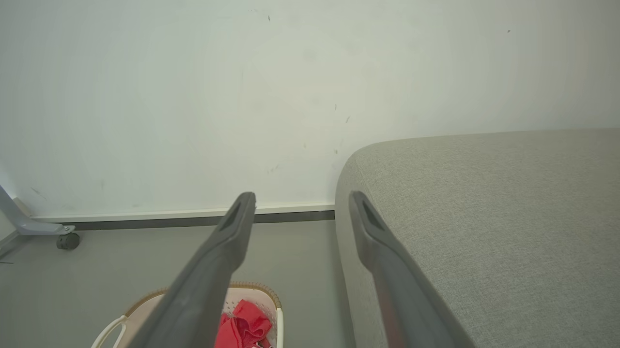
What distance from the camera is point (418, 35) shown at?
520 millimetres

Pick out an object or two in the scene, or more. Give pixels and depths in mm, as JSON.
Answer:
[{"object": "seat", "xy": [484, 203], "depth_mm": 290}, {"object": "clothing", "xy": [245, 326], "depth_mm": 433}]

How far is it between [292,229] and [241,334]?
38.7 centimetres

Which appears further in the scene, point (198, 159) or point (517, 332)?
point (198, 159)

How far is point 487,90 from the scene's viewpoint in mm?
579

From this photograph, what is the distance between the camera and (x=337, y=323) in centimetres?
52.3

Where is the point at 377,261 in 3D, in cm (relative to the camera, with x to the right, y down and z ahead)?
(2.2, 2.3, 7.7)

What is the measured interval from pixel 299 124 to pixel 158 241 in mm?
602

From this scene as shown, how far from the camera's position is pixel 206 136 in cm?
64.8

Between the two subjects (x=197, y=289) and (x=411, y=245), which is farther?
(x=411, y=245)

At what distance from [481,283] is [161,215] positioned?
868 mm

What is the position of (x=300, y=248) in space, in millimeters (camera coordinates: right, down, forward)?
(-29, 168, 711)

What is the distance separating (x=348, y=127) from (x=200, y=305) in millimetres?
622

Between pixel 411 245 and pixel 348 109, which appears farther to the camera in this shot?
pixel 348 109

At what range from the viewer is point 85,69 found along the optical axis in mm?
553

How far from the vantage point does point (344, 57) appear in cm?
54.6

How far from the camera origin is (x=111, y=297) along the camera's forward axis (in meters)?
0.602

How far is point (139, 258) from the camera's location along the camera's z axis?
709 mm
